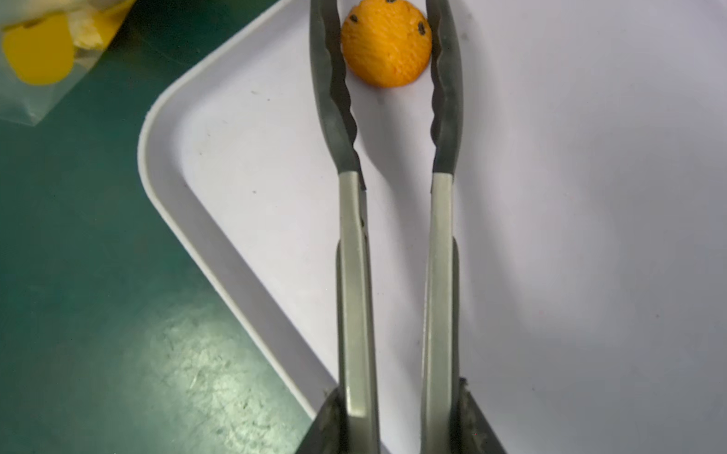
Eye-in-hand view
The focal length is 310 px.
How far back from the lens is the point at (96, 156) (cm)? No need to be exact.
I'd say 16 centimetres.
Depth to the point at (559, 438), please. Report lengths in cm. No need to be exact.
Roughly 12 centimetres from the viewpoint.
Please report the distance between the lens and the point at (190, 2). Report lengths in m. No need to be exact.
About 0.16 metres.
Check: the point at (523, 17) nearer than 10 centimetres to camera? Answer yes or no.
No
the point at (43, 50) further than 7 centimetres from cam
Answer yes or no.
Yes
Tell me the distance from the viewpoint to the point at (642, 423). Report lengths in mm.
Its depth is about 118 millimetres.
